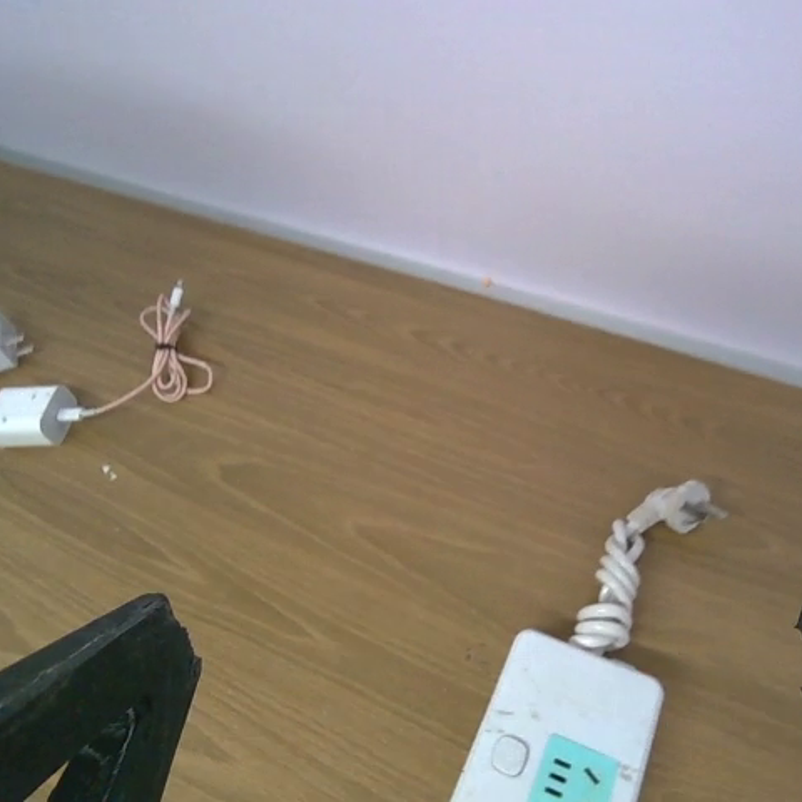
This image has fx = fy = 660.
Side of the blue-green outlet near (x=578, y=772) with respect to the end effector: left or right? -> right
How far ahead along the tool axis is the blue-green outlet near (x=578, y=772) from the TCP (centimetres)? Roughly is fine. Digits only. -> 12
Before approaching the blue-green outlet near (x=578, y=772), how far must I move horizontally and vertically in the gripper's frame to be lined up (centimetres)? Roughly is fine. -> right by 4; down by 21
